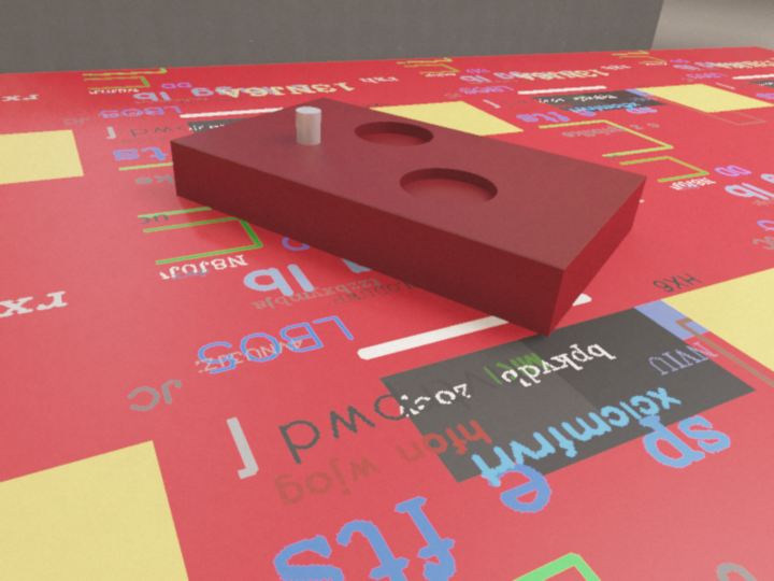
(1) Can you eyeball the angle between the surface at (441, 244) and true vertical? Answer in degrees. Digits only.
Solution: 0
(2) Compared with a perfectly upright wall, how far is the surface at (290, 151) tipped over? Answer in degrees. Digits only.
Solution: 90
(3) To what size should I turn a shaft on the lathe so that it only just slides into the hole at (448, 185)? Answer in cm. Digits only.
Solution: 4
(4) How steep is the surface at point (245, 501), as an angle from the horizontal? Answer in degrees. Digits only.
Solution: 0
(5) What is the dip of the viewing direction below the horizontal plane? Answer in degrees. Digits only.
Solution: 31
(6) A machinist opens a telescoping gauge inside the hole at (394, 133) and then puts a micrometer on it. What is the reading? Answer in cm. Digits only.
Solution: 4
